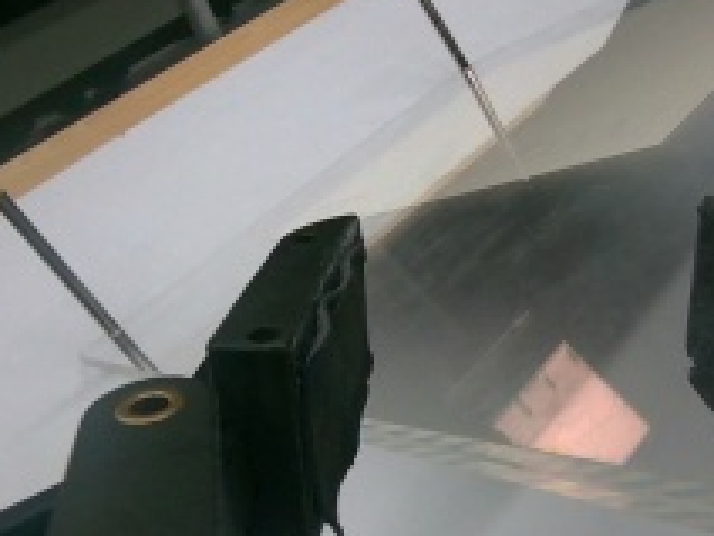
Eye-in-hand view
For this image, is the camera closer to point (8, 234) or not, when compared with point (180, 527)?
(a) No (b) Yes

a

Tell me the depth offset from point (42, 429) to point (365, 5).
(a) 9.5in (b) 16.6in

a

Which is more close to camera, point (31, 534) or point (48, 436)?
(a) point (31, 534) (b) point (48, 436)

a

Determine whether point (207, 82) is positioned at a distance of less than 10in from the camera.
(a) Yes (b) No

b

